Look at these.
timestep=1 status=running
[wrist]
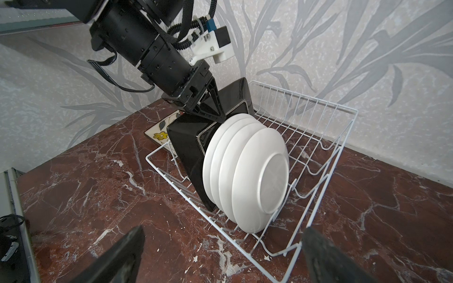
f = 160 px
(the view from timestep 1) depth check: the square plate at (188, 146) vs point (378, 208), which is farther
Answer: It would be point (378, 208).
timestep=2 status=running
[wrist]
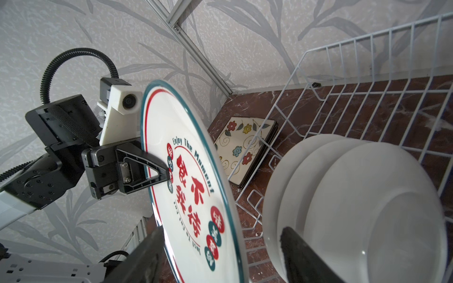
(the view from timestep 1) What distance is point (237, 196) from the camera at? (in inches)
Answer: It's roughly 9.7 inches from the lens.
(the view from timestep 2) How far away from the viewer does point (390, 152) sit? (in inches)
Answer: Estimated at 6.6 inches.
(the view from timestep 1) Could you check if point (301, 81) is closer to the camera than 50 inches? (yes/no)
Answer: Yes.
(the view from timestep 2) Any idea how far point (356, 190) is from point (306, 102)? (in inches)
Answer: Roughly 14.6 inches in a straight line.
